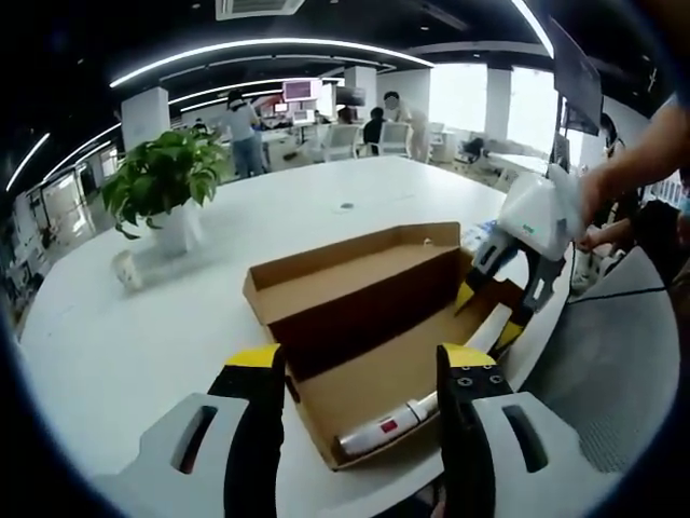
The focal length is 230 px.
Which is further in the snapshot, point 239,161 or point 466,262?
point 239,161

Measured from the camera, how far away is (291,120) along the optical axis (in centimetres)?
304.7

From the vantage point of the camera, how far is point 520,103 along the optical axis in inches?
122.38

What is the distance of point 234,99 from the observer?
6.549 ft

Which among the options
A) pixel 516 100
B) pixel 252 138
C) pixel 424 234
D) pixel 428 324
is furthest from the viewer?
pixel 516 100

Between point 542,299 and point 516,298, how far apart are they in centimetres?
8.1

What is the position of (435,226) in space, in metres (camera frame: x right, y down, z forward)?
(0.136, -0.042, 0.372)

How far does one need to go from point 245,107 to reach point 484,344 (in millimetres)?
2923

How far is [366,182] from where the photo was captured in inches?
33.46

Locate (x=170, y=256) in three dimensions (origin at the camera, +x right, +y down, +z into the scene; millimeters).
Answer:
(-475, 14, 451)

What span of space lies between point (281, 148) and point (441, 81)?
4.632 metres

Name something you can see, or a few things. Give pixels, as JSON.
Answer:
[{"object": "smooth white round table", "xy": [140, 335]}]

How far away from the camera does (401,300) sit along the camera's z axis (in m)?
0.293

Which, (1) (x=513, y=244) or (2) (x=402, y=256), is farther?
(2) (x=402, y=256)

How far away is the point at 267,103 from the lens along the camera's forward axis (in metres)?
5.256

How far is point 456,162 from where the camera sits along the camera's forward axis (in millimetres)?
4302

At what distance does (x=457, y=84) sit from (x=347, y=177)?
18.234 ft

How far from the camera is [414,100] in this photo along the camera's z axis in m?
5.286
